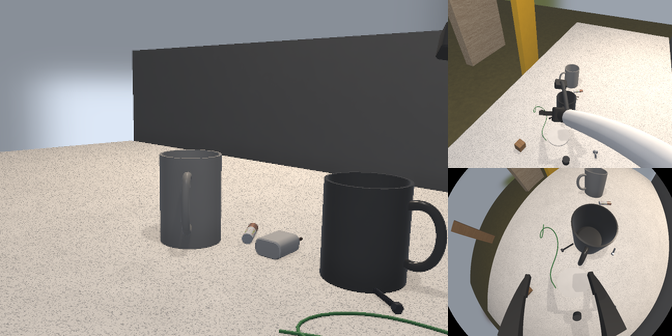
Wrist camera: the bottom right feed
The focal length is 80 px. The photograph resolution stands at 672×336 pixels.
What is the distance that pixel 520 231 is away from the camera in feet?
0.922

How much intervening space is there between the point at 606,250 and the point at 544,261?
0.651ft

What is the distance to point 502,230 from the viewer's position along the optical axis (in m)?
1.620

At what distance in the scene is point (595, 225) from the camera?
0.197 m

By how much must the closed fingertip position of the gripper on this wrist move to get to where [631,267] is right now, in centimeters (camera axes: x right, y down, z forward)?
(23.8, 1.5, 6.2)

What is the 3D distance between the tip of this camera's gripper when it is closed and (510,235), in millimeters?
309

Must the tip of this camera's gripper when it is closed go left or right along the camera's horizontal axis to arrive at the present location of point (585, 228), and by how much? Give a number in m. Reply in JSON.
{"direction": "right", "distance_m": 0.080}

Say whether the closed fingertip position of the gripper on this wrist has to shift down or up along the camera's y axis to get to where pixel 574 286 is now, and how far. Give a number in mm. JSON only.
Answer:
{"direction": "down", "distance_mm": 63}

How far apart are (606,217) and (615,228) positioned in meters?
0.036

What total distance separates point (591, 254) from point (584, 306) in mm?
165

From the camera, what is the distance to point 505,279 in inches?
10.65

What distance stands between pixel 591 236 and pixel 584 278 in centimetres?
12.5

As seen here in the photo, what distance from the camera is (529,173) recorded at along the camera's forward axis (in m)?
1.211

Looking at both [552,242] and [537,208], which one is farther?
[537,208]

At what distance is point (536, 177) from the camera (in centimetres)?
148.8

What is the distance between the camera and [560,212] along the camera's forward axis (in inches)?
10.00

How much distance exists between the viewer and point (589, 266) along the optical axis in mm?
209

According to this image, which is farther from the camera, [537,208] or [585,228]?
[537,208]

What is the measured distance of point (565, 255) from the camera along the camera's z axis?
22.9 centimetres

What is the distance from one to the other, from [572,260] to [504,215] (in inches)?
98.19

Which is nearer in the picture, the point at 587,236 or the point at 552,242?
the point at 587,236

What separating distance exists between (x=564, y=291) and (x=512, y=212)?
7.434 ft

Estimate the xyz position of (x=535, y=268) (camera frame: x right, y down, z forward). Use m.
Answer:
(-0.079, 0.056, 0.244)

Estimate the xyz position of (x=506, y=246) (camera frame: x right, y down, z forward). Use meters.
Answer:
(-0.239, -0.023, 0.289)

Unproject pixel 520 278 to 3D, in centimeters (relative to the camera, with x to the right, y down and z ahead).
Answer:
(-14.7, 10.0, 25.2)
